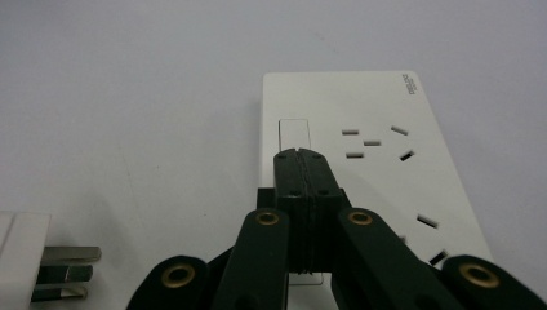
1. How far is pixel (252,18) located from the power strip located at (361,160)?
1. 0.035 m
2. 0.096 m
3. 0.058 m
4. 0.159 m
4. 0.159 m
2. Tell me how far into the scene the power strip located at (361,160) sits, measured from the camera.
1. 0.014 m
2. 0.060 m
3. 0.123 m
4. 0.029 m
3. 0.123 m
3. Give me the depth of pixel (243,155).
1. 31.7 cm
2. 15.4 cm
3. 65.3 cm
2. 15.4 cm
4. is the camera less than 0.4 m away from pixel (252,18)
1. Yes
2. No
1. Yes
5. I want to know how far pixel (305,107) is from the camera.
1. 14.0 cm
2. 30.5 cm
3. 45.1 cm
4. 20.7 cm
1. 14.0 cm
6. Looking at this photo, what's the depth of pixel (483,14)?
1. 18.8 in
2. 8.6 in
2. 8.6 in
